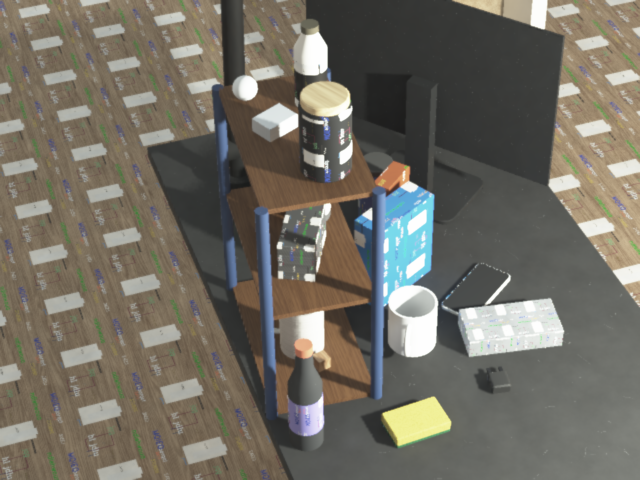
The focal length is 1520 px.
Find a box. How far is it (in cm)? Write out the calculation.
Position in the image: (274, 122)
Opposite edges: (267, 110), (281, 135)
Size in pixels = sqrt((281 - 267)^2 + (135 - 110)^2) = 29 px
Real size ≈ 4.9 cm
Distance = focal length * real size / size in pixels = 1520 * 4.9 / 29 = 256.8 cm
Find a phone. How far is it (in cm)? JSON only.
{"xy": [476, 289], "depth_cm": 293.9}
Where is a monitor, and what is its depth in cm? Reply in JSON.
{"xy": [447, 87], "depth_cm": 298.7}
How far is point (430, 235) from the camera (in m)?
2.932
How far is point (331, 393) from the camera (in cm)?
273.4
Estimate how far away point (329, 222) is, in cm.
273.5
